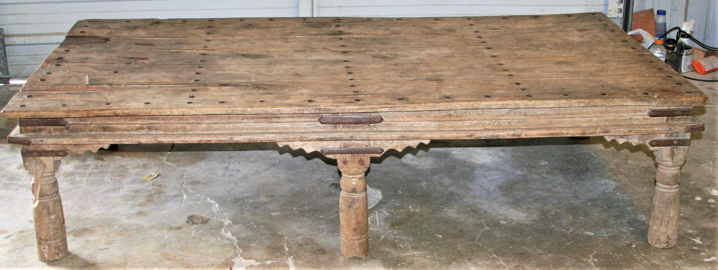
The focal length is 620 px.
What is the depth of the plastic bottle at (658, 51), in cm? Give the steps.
Endpoints: (649, 47), (665, 59)
True size ≈ 18.9 cm
Size in pixels = √((665 - 649)² + (59 - 47)²) = 20 px
Depth = focal length · true size / size in pixels = 620 · 18.9 / 20 = 585.9 cm
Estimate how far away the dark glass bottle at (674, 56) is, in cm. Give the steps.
Endpoints: (675, 39), (674, 69)
True size ≈ 29.0 cm
Size in pixels = √((675 - 674)² + (69 - 39)²) = 30 px
Depth = focal length · true size / size in pixels = 620 · 29.0 / 30 = 599.3 cm
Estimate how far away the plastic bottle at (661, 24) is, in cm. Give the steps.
Endpoints: (661, 9), (663, 39)
True size ≈ 29.5 cm
Size in pixels = √((663 - 661)² + (39 - 9)²) = 30 px
Depth = focal length · true size / size in pixels = 620 · 29.5 / 30 = 609.7 cm
